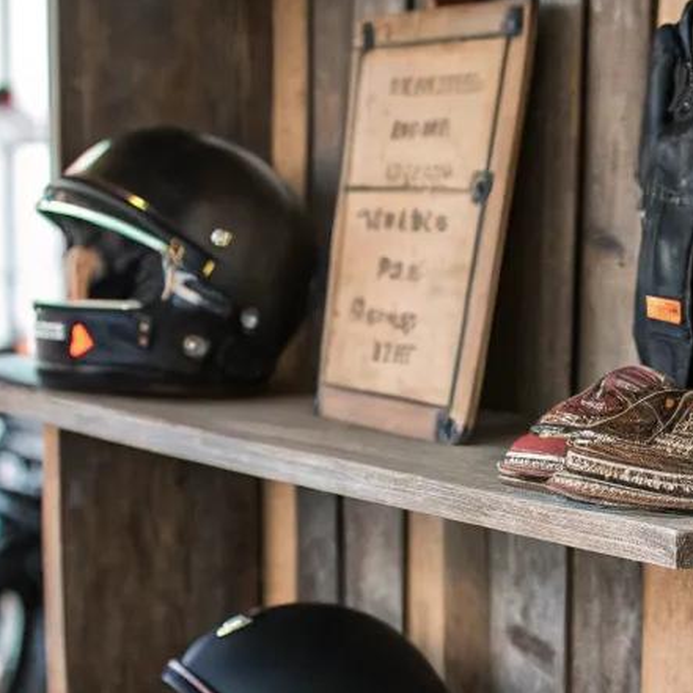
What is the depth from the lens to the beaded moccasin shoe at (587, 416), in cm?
152.9
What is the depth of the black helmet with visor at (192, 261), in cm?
217.2
